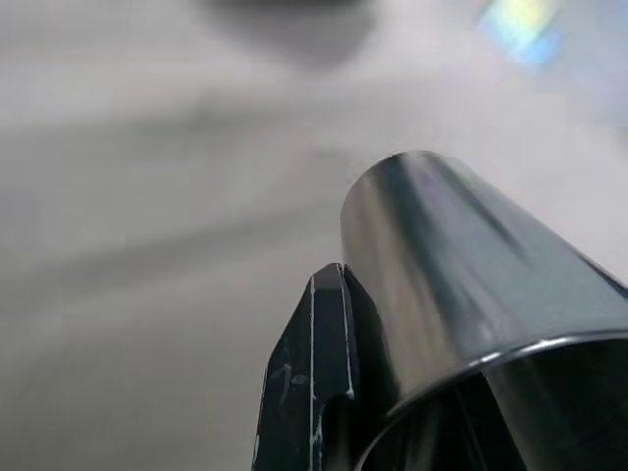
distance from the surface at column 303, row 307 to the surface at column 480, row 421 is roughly three centimetres
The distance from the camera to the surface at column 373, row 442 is six centimetres.
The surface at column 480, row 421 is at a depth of six centimetres.
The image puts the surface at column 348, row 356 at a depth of six centimetres.
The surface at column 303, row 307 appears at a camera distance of seven centimetres.
